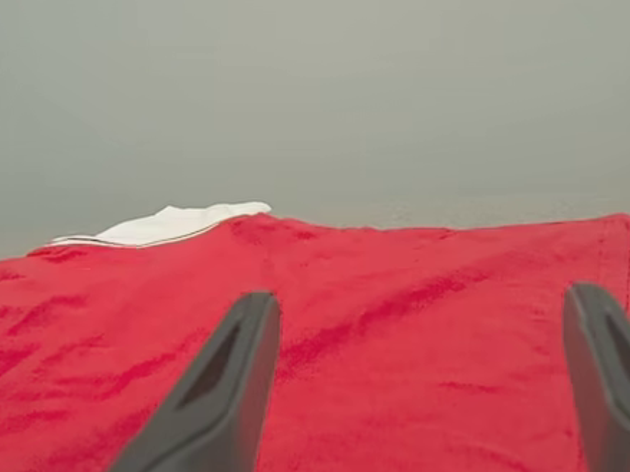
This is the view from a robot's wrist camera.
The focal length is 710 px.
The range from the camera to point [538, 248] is 406 millimeters.
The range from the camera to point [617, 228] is 411 millimeters.
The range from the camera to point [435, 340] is 347 millimeters.
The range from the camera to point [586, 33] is 749 millimeters.
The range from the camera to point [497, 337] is 339 millimeters.
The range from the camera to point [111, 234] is 566 millimeters.
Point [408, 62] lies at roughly 808 millimeters from the camera.
